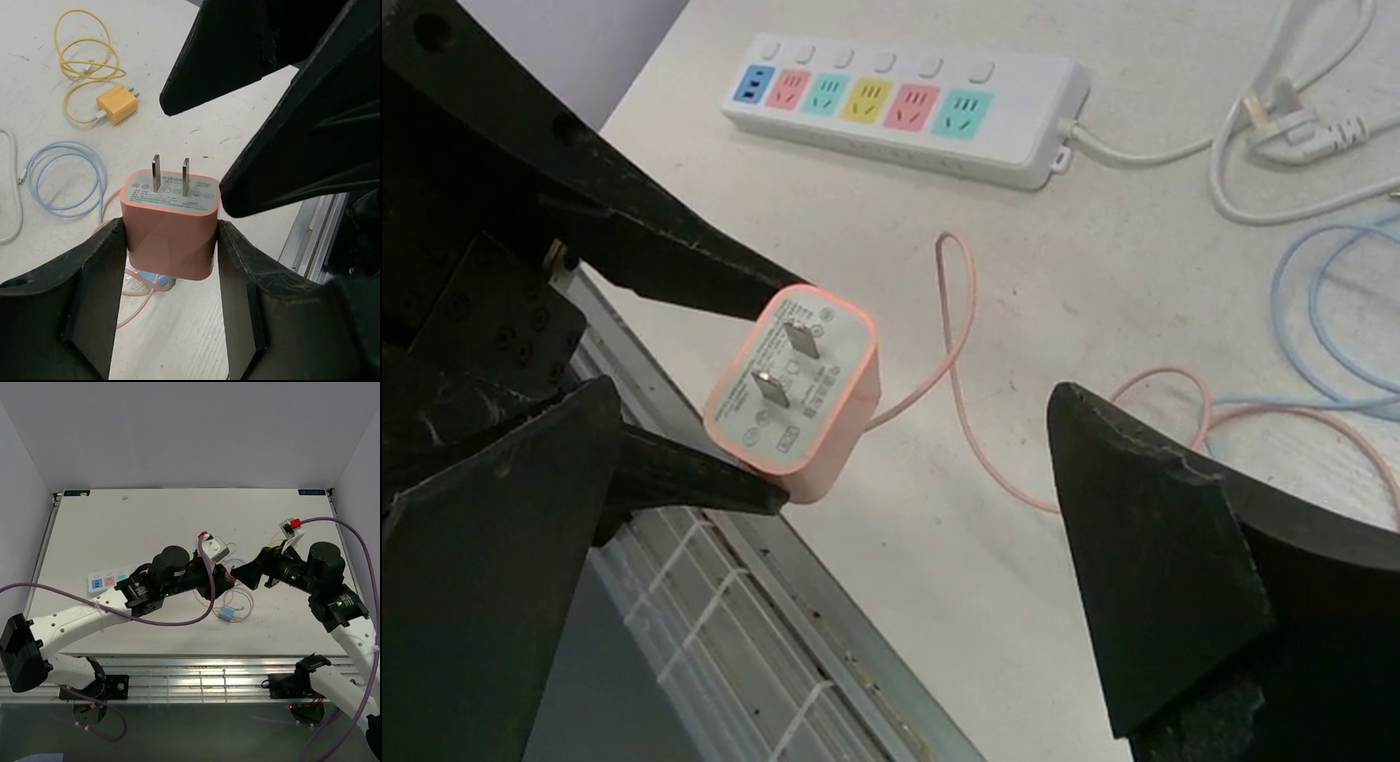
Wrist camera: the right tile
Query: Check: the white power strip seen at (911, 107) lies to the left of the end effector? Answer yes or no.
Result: no
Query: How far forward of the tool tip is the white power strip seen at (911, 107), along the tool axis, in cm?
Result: 34.4 centimetres
